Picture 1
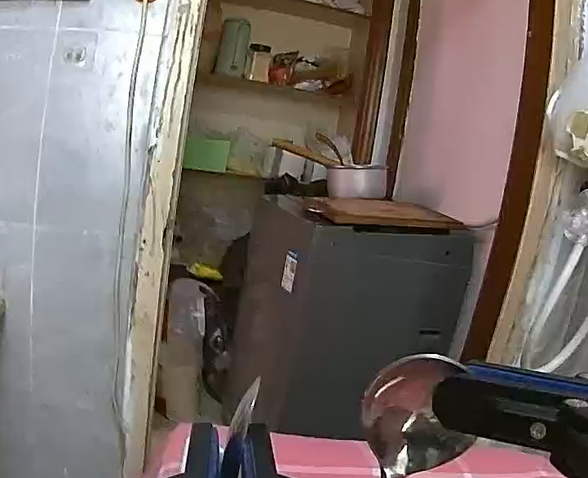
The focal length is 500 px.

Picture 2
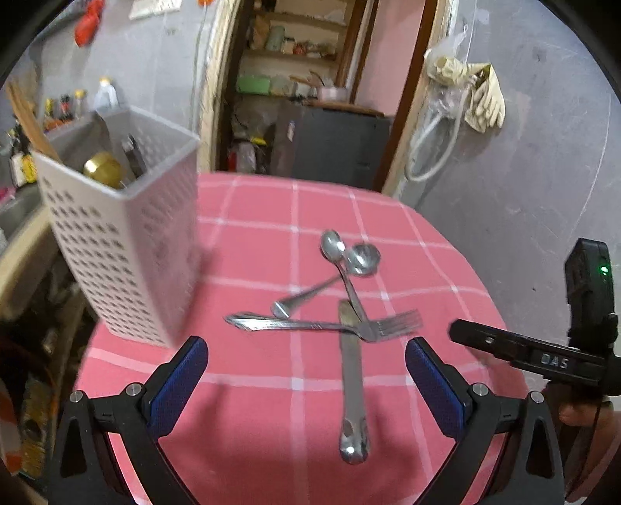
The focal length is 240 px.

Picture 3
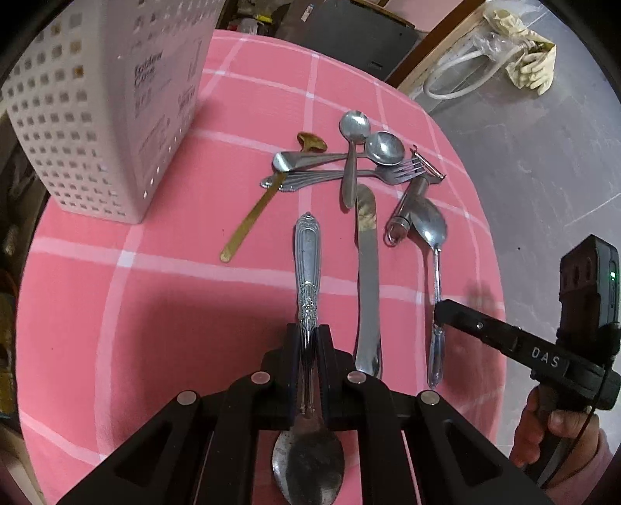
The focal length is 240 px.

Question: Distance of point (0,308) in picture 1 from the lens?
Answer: approx. 0.65 m

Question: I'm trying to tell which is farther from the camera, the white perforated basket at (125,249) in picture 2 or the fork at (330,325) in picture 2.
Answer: the fork

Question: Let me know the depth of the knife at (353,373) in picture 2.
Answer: approx. 0.18 m

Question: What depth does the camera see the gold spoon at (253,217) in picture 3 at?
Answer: approx. 0.14 m

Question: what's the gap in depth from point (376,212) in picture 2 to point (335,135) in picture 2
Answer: approx. 0.62 m

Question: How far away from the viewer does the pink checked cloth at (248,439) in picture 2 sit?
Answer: approx. 0.12 m

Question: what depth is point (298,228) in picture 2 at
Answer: approx. 0.32 m

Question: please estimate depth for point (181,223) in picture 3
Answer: approx. 0.12 m

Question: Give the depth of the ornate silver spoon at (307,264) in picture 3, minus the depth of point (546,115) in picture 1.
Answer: -0.72 m

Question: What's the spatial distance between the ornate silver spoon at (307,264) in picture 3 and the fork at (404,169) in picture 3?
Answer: approx. 0.17 m

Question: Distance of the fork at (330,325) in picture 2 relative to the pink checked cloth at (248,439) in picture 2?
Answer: approx. 0.12 m

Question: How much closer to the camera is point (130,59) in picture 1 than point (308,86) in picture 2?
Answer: 0.77 m

